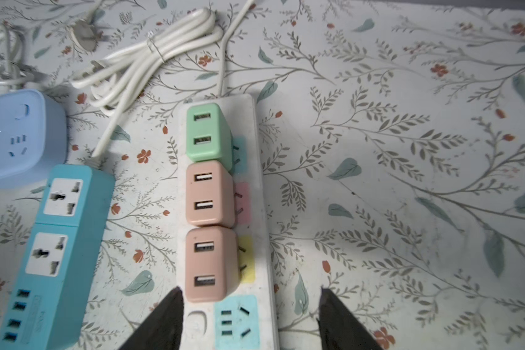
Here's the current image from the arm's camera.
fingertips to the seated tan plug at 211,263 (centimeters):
3.8
